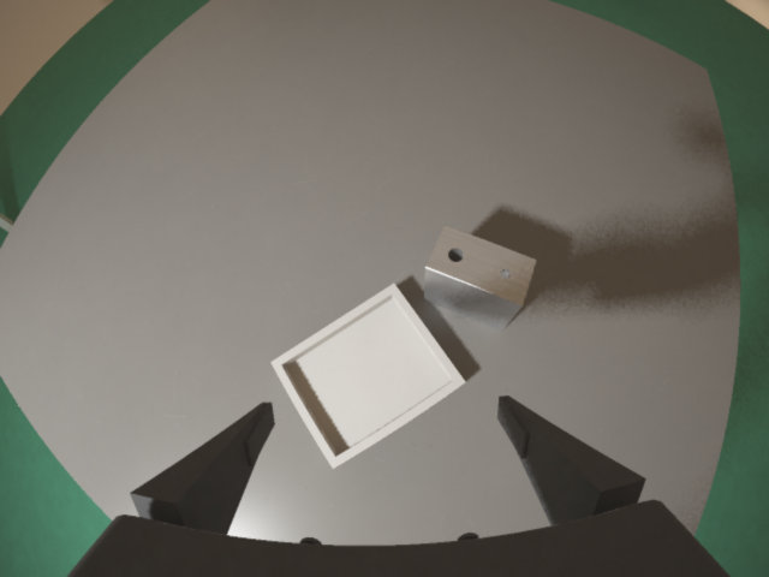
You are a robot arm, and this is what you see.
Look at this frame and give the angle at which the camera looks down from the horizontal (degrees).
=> 68
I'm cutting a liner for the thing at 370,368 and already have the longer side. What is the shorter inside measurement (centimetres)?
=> 8
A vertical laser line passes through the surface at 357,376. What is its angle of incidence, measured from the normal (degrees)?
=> 0
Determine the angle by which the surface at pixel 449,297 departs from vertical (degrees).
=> 0
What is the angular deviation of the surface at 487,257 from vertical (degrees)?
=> 90
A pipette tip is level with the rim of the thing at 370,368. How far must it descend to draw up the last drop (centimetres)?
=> 1
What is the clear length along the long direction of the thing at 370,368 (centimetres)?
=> 10
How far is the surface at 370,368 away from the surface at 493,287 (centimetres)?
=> 11
